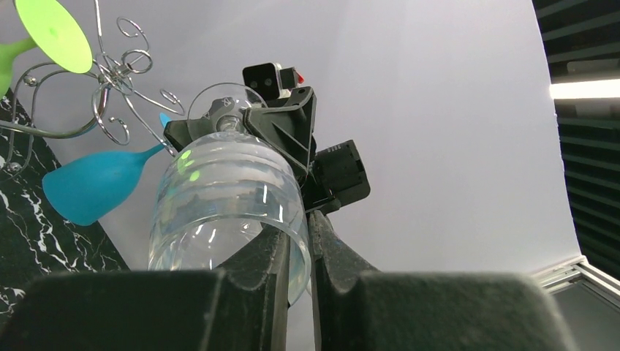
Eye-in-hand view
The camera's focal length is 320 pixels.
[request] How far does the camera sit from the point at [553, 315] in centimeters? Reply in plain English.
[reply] That's 3.3 cm.
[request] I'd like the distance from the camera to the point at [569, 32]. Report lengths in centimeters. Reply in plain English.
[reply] The depth is 202.2 cm.
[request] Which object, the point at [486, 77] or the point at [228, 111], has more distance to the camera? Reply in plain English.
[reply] The point at [486, 77] is more distant.
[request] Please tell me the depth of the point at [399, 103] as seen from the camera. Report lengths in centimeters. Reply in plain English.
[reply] About 61.8 cm.
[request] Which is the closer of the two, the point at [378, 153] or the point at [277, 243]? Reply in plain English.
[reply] The point at [277, 243], I think.
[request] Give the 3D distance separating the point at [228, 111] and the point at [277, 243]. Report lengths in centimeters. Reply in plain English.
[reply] I'd say 21.4 cm.
